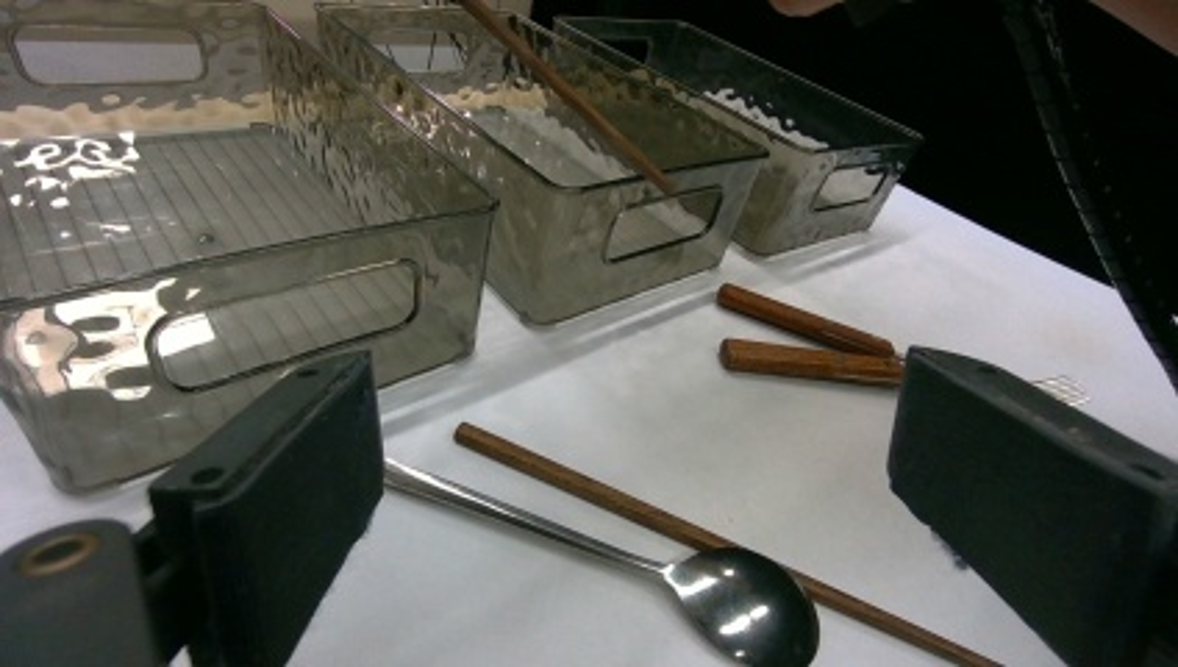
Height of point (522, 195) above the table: 6.3 cm
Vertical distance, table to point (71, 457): 2.1 cm
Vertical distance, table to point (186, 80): 3.3 cm
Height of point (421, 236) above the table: 7.0 cm
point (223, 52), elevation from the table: 4.9 cm
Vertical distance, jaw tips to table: 11.0 cm
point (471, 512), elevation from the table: 0.0 cm
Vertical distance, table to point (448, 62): 3.9 cm
